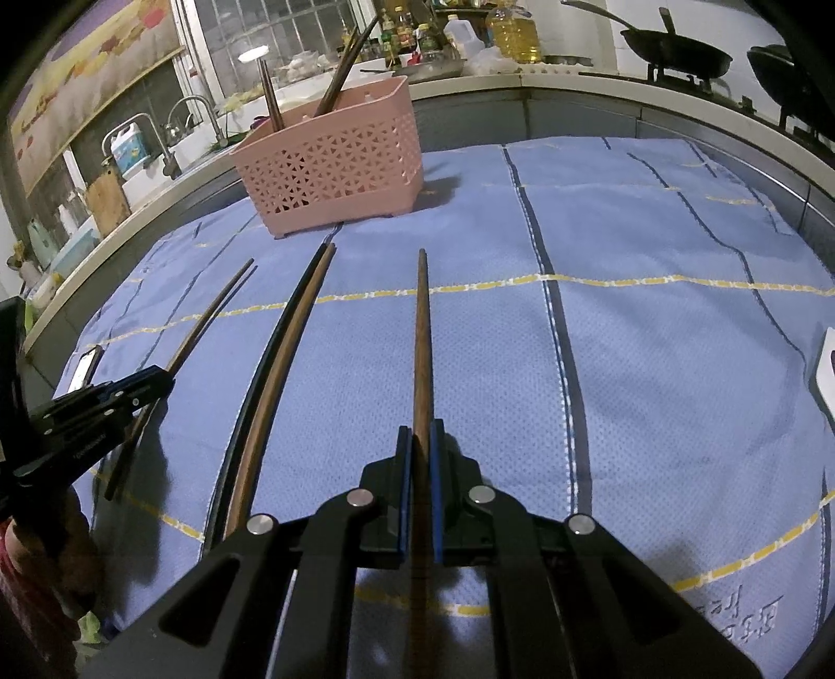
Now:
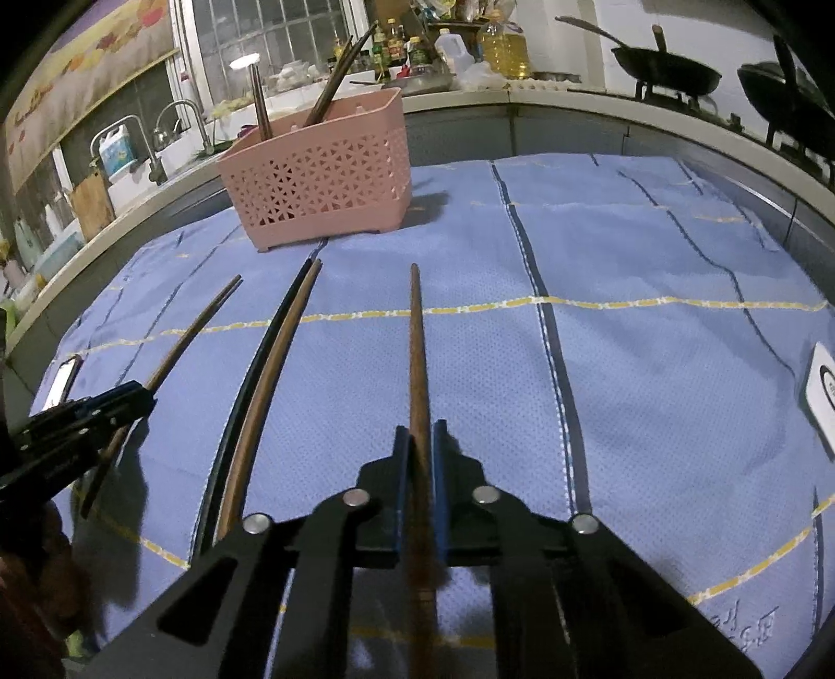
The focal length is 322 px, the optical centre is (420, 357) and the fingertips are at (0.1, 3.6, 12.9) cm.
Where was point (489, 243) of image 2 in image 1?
[498, 224]
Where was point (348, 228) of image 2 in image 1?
[362, 213]
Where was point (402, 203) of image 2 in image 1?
[413, 187]
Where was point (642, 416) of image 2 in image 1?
[644, 389]
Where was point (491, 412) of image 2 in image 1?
[495, 382]
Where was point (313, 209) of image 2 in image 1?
[327, 195]
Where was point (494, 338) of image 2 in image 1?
[499, 313]
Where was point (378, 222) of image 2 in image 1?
[390, 206]
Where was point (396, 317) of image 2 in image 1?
[406, 296]
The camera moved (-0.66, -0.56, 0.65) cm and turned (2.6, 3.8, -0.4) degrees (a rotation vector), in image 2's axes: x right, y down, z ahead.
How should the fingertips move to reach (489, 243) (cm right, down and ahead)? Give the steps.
Same point in image 1: (498, 224)
Lens distortion: too large to triangulate
Depth ≈ 21.2 cm
Right of the camera ≈ 4.9 cm
Down from the camera ≈ -7.9 cm
From the fingertips = (right, down, depth) - fingertips = (4.9, -7.9, 21.2) - (0.1, 3.6, 12.9) = (4.8, -11.5, 8.3) cm
Would closing now pinch that exact spot? no
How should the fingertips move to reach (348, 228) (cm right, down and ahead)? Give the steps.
Same point in image 1: (362, 213)
Lens distortion: small
With the camera's turn undone = (362, 213) rotated by (-2.6, -3.8, 0.4) degrees = (342, 228)
Disparity in x = 342 - 348 = -6 px, too small to triangulate
Depth ≈ 25.2 cm
Right of the camera ≈ -6.0 cm
Down from the camera ≈ -10.9 cm
From the fingertips = (right, down, depth) - fingertips = (-6.0, -10.9, 25.2) - (0.1, 3.6, 12.9) = (-6.1, -14.5, 12.3) cm
Would closing now pinch that exact spot? no
